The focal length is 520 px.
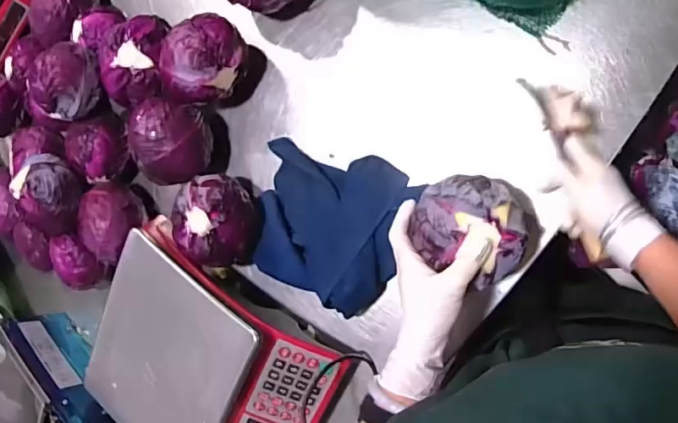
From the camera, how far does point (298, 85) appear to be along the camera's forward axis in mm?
645

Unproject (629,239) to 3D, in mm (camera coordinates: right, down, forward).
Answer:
(245, 34, 399)

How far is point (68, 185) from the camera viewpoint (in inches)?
26.67

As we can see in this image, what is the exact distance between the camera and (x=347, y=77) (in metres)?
0.618

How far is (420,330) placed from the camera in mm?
455

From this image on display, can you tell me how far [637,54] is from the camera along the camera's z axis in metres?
0.486

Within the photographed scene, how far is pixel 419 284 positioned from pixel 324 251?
0.482 ft

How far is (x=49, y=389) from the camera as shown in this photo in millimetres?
671

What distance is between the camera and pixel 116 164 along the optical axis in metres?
0.718

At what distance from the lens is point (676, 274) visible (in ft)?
1.219

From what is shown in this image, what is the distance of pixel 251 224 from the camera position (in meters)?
0.626

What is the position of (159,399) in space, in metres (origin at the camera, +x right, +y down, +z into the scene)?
(-0.242, 0.254, 0.628)

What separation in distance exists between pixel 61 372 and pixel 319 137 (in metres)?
0.567

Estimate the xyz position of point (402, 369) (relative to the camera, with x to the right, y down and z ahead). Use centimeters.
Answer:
(5.1, 14.3, 45.2)
